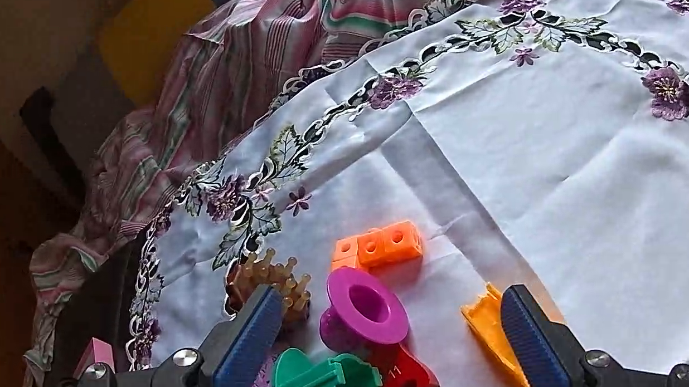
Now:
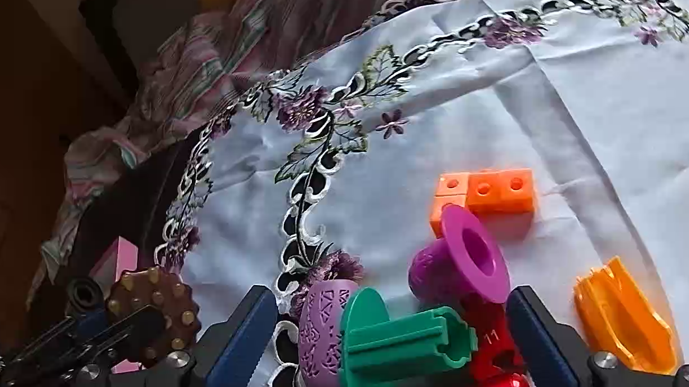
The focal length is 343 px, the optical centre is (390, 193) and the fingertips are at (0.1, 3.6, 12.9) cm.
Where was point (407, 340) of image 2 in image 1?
[315, 385]
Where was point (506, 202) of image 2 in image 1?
[392, 254]
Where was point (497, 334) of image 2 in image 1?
[399, 369]
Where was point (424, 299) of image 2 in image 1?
[336, 350]
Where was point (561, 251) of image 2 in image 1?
[451, 285]
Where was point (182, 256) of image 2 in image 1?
[149, 347]
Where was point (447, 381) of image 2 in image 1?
out of view
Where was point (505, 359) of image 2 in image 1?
out of view
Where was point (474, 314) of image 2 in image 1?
[378, 355]
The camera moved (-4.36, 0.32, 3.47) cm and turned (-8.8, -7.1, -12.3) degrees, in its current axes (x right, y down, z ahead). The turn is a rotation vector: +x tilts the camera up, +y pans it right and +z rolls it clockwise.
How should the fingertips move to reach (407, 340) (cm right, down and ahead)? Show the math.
Same point in image 1: (315, 385)
Lens distortion: too large to triangulate
Depth ≈ 13.8 cm
Right of the camera ≈ 0.7 cm
Down from the camera ≈ 6.3 cm
Offset = (right, down, depth) - fingertips = (0.7, 6.3, 13.8) - (0.1, 3.6, 12.9) = (0.6, 2.7, 0.9) cm
If I closed now, would that point be between the fingertips? no
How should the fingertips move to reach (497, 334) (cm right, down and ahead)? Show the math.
Same point in image 1: (399, 369)
Lens distortion: too large to triangulate
Depth ≈ 15.1 cm
Right of the camera ≈ 5.2 cm
Down from the camera ≈ 6.9 cm
Offset = (right, down, depth) - fingertips = (5.2, 6.9, 15.1) - (0.1, 3.6, 12.9) = (5.1, 3.3, 2.2) cm
If I closed now, would that point be between the fingertips? no
